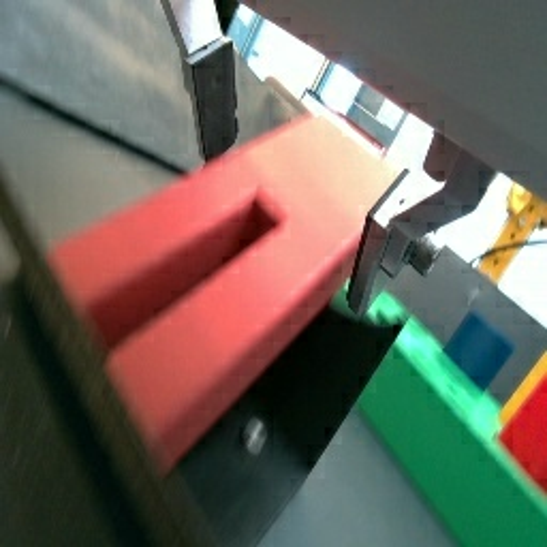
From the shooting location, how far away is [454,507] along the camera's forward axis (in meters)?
0.21

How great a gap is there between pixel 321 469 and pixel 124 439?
0.433 ft

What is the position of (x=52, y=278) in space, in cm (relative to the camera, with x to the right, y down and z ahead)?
(-5.4, 0.1, 8.3)

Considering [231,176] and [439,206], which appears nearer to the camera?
[439,206]

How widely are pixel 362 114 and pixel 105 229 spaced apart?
328.4 cm

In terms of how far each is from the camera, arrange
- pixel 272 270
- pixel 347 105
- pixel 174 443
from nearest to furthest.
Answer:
pixel 174 443, pixel 272 270, pixel 347 105

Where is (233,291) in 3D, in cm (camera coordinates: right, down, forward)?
(-1.1, 0.5, 11.1)

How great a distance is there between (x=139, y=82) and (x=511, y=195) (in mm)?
565

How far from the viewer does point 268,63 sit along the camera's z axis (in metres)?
3.50

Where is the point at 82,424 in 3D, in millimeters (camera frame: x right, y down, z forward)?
(-60, 36, 106)

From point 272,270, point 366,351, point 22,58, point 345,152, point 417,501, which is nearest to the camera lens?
point 272,270

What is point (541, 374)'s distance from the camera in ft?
0.93

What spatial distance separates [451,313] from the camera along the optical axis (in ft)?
1.66

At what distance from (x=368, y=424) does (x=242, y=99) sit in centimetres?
45.5

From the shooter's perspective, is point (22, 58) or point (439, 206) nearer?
point (439, 206)

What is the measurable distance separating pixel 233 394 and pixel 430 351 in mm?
283

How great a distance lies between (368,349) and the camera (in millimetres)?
139

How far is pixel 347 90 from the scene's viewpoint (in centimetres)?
317.0

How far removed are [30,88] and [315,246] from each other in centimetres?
25.8

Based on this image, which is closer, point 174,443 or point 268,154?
point 174,443

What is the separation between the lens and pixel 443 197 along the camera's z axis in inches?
3.70

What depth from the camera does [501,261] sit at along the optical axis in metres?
0.54

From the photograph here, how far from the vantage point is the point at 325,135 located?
0.17 meters
